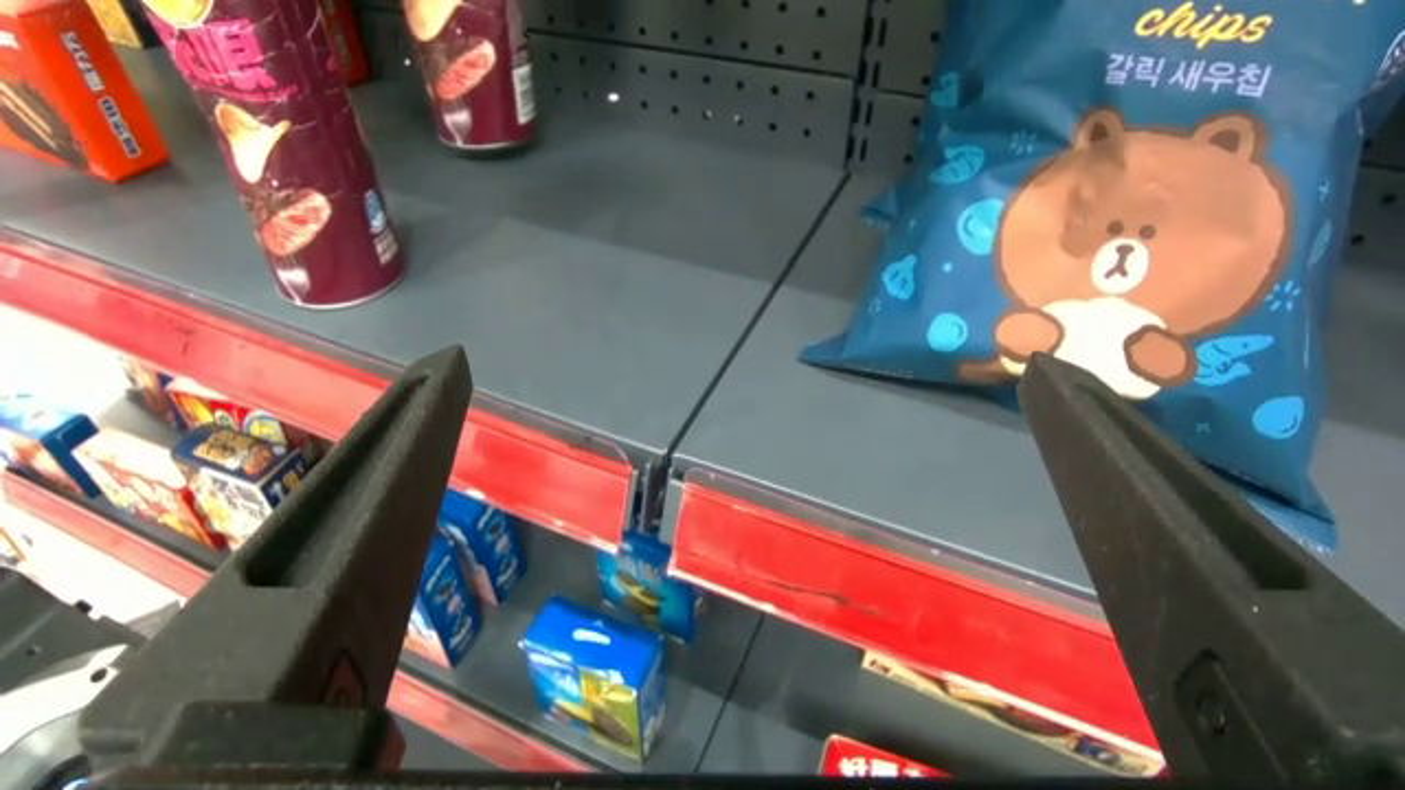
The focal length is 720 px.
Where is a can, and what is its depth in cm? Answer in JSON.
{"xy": [251, 44], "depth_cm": 28.0}
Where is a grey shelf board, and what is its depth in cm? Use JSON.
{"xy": [905, 457], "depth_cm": 29.3}
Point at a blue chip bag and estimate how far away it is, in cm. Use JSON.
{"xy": [1114, 209], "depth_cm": 24.2}
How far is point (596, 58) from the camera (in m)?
0.506
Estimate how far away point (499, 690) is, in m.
0.620
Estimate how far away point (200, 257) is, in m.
0.397
